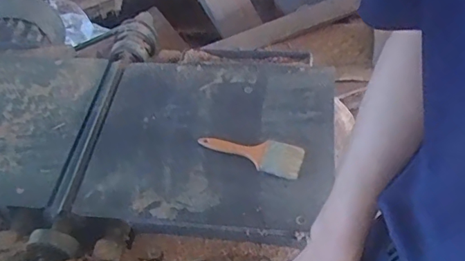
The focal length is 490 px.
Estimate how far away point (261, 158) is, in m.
0.871
